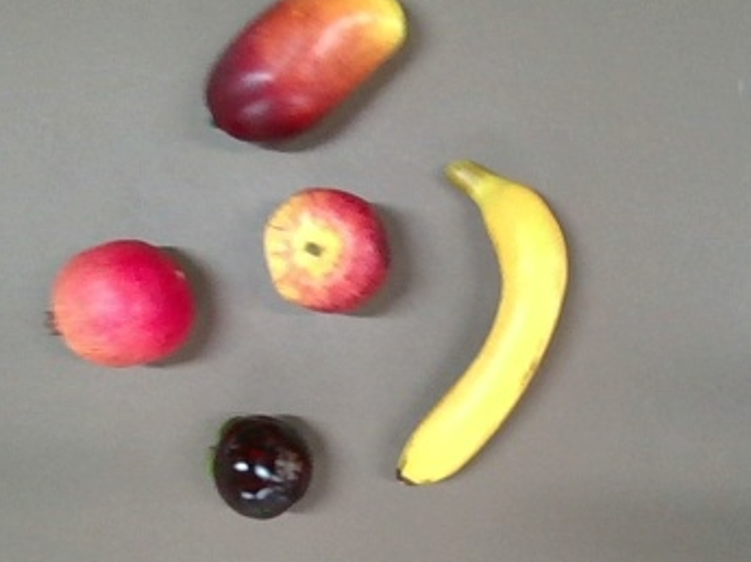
[request] If every pixel's x is replaced by the image width minus x, which side of the dark fruit seen at <260, 467> does the banana land on, right or left?
[reply] Left
[request] Counting pixel columns from the left edge, does the red fruit seen at <120, 297> sit in a lower-numbered column than the dark fruit seen at <260, 467>?
[reply] Yes
[request] In the camera's view, should the gripper head left or right to get from the red fruit seen at <120, 297> to the apple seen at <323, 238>?
[reply] Right
[request] When a scanner sweeps this picture from top to bottom, does it reach the dark fruit seen at <260, 467> later than the apple?
[reply] Yes
